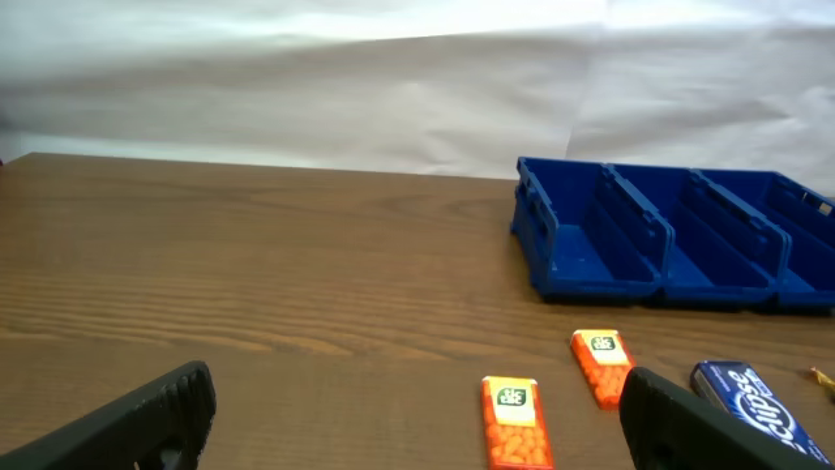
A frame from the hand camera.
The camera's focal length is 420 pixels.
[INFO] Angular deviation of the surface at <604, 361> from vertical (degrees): 84
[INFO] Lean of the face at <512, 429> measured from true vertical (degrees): 86
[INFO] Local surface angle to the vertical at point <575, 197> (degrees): 1
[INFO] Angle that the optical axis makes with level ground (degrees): 31
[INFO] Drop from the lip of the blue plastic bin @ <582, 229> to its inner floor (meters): 0.083
